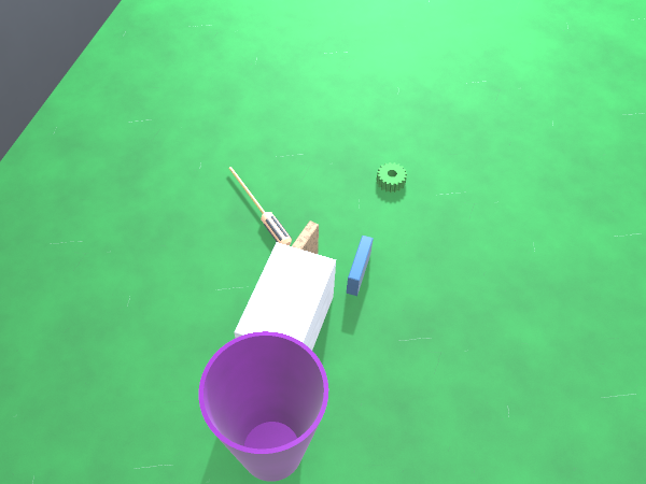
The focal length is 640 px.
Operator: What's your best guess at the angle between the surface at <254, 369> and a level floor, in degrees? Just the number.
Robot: 83
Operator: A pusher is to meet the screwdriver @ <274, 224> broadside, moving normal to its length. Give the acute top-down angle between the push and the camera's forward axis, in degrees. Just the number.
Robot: 57
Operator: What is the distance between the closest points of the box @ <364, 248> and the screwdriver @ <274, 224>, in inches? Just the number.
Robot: 2.7
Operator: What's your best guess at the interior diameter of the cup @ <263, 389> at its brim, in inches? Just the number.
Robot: 3.2
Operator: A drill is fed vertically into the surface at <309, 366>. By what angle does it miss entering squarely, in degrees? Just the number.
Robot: 82
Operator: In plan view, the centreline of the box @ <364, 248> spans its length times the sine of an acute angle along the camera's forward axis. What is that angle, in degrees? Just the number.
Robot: 73
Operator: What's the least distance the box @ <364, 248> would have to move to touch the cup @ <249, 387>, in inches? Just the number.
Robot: 5.4
